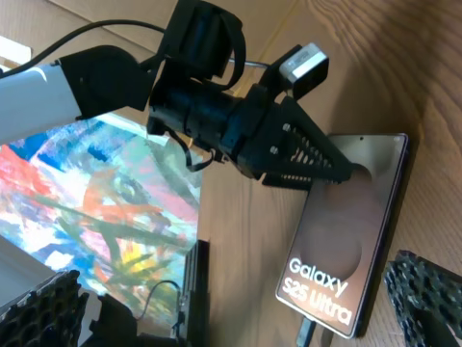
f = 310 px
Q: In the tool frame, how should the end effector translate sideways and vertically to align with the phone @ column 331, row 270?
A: Right 0.089 m and down 0.109 m.
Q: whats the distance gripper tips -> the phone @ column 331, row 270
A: 0.191 m.
